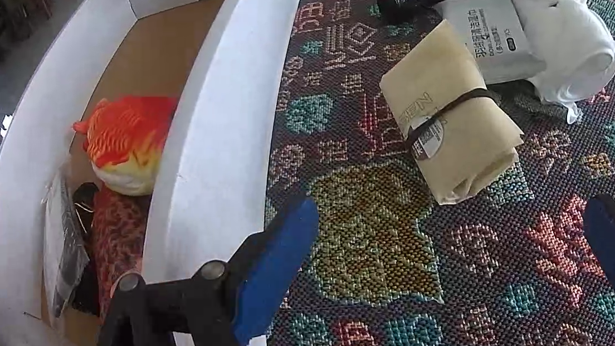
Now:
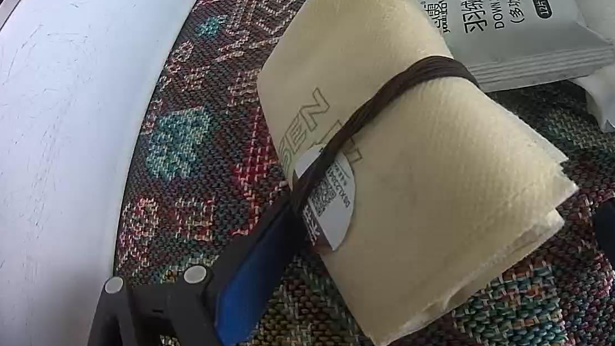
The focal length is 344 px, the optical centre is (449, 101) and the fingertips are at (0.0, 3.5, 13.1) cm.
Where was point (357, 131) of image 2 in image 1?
[445, 112]
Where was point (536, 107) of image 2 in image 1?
[510, 92]
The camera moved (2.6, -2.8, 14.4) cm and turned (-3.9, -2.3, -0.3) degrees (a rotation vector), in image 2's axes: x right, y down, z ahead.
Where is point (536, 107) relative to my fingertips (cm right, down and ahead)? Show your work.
Same point in image 1: (510, 92)
Lens distortion: small
Corrected for the turn = (510, 92) rotated by (3.9, 2.3, 0.3) degrees = (525, 69)
Disparity in y = 69 - 107 = -38 px
Pixels from centre = 69 - 101 = -32 px
Depth = (focal length * move down - pixels from centre * move ahead) / disparity = (344 * (-2.8) - (-32) * 14.4) / (-38) = (-963.2 - (-460.8)) / (-38) = -502.4 / (-38) = 13.2 cm
Right of the camera = (x - centre x) * depth / focal length = (536 - 449) * 13.2 / 344 = 3.3 cm
Down from the camera = (y - centre y) * depth / focal length = (107 - 101) * 13.2 / 344 = 0.2 cm
Offset = (right, down, depth) - fingertips = (3.3, 0.2, 13.2) - (0.0, 3.5, 13.1) = (3.3, -3.3, 0.1) cm
Would closing now pinch that exact spot? no
